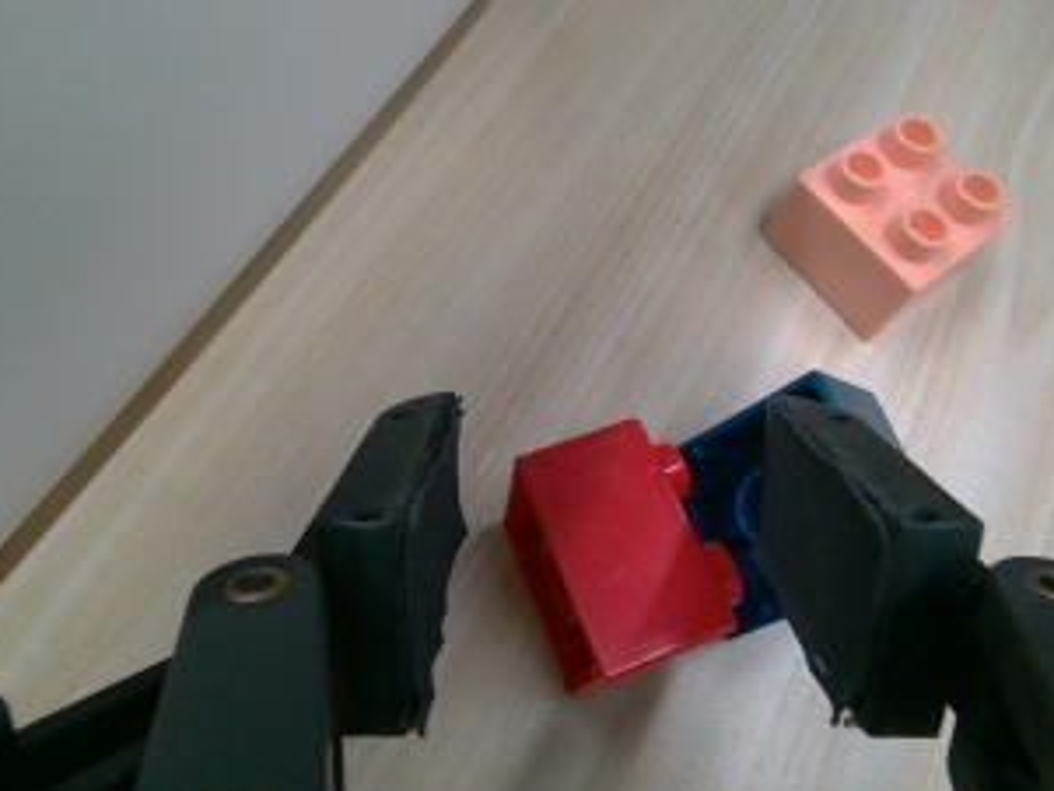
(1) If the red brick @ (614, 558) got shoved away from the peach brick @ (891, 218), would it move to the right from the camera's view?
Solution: no
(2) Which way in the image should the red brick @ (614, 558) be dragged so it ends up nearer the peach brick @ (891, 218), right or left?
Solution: right
